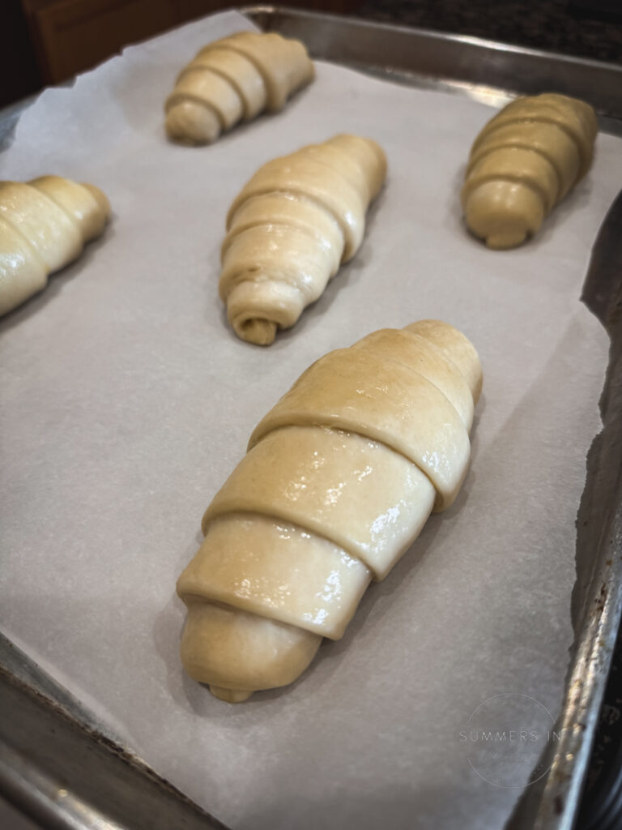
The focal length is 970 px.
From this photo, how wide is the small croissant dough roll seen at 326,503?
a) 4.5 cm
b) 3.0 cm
a

